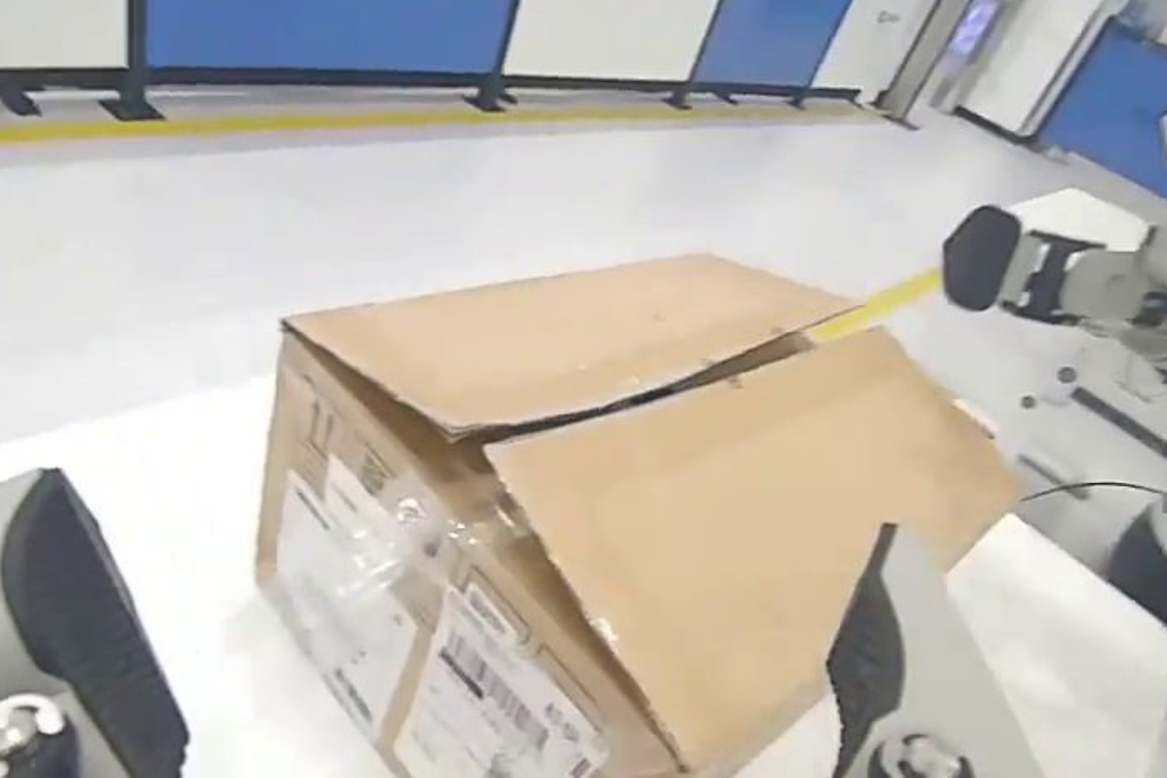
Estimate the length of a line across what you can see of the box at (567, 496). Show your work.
Real size ≈ 34.1 cm
Edges: (335, 697), (810, 288)
Size in pixels = √((810 − 335)² + (697 − 288)²) = 627 px
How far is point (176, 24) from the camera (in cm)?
230.2
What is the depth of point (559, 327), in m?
0.370
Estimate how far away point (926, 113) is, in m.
5.864
